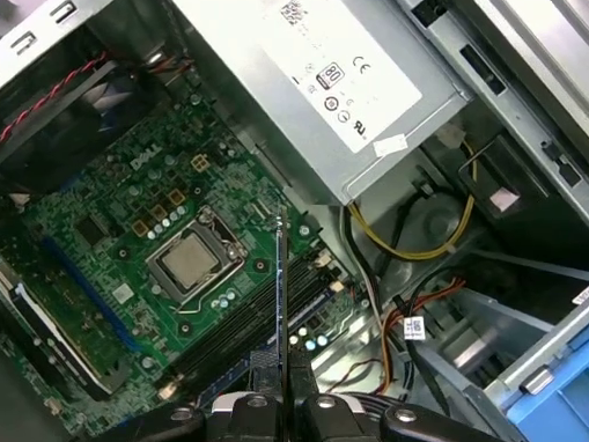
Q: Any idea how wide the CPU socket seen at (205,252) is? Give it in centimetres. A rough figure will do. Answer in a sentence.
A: To fit around the CPU socket seen at (205,252), the fingers should spread 5 cm.
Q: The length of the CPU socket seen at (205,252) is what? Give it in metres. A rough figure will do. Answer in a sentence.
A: In real life, the CPU socket seen at (205,252) is about 0.07 m long.
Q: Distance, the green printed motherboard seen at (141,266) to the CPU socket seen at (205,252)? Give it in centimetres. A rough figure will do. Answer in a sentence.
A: From the green printed motherboard seen at (141,266) to the CPU socket seen at (205,252) it is 5 cm.
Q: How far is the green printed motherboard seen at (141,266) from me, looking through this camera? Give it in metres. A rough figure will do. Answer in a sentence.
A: Measured from the camera, the green printed motherboard seen at (141,266) is 0.35 m away.
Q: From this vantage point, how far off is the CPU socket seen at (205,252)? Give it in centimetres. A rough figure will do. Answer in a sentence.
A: The camera is separated from the CPU socket seen at (205,252) by 35 cm.
